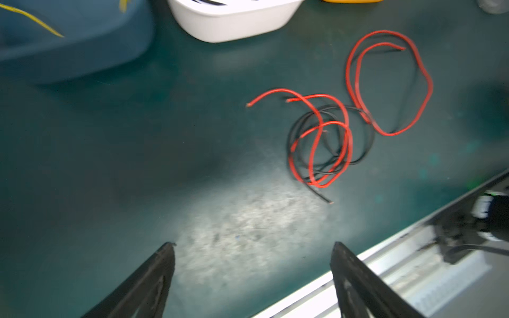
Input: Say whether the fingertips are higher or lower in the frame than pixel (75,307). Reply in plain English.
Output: The fingertips are higher in the frame.
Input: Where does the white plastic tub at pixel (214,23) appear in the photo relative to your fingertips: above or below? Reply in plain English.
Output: The white plastic tub at pixel (214,23) appears above the fingertips in the photo.
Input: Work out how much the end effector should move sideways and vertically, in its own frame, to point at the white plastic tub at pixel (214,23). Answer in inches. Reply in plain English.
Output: Go 1.2 inches to the left and 4.5 inches up.
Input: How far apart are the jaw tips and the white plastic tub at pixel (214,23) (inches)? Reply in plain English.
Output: Close to 7.2 inches.
